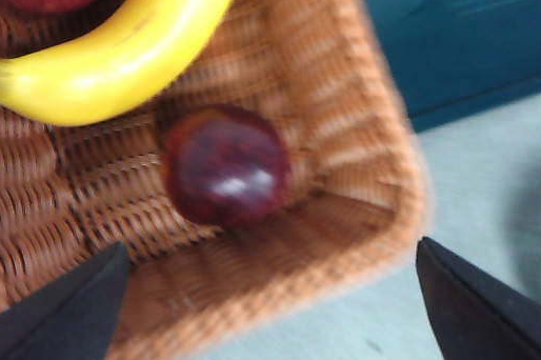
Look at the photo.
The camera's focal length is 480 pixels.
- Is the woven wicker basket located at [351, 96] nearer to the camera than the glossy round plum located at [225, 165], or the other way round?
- the glossy round plum
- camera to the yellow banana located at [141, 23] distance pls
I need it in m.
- 0.223 m
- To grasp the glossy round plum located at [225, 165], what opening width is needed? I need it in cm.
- 5.7 cm
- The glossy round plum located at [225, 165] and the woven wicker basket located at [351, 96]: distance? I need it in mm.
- 80 mm
